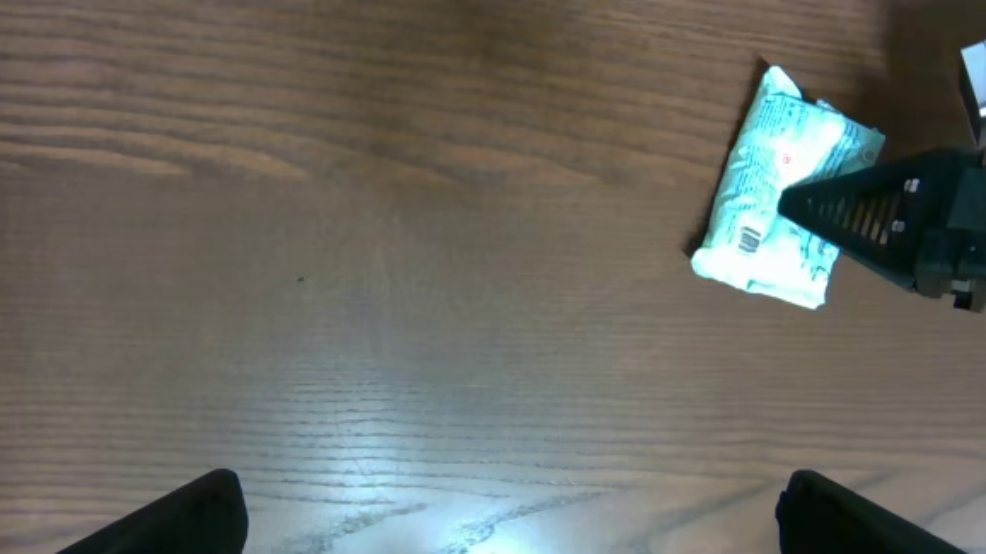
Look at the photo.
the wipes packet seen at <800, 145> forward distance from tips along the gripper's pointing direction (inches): 10
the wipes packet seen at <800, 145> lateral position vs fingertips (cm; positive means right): 17
